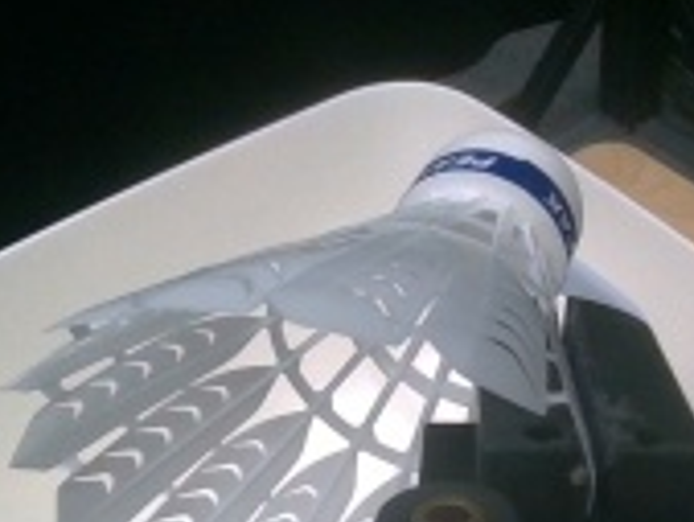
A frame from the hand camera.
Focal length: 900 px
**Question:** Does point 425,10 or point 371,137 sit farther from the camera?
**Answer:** Point 425,10.

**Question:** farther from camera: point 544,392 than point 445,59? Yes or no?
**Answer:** No.

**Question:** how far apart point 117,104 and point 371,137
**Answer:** 1.0 m.

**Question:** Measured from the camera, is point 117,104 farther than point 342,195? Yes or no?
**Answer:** Yes.

